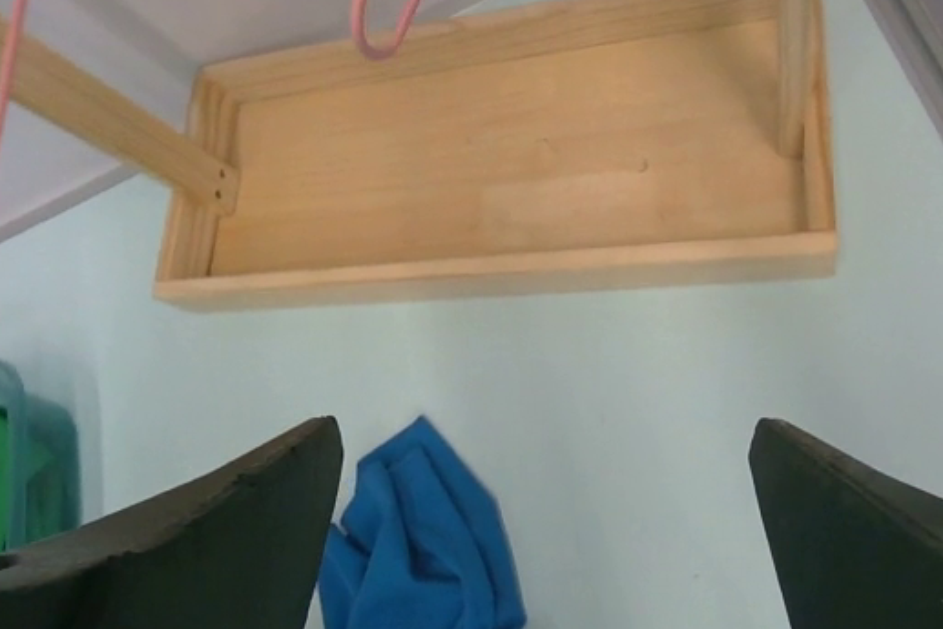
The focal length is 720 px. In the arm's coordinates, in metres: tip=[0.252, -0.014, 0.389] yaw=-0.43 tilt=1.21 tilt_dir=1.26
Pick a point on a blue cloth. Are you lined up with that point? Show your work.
Blue cloth: at (418, 578)
Spot straight below the gripper: (720, 517)
Gap right in the picture ≈ -0.206 m
Gap up in the picture ≈ -0.040 m
Picture right, in the arm's axes = (cos(yaw), sin(yaw)) = (cos(-0.43), sin(-0.43)) = (0.909, -0.417)
Picture up, in the arm's axes = (-sin(yaw), cos(yaw)) = (0.417, 0.909)
Move = gap right × picture right + gap up × picture up = -0.206 × (0.909, -0.417) + (-0.040) × (0.417, 0.909) = (-0.204, 0.050) m
Goal = tip + move = (0.252, -0.014) + (-0.204, 0.050) = (0.048, 0.036) m
Distance to move = √((-0.204)² + 0.050²) = 0.210 m
Lined up (within 0.02 m)? 0.210 ≥ 0.02, so no
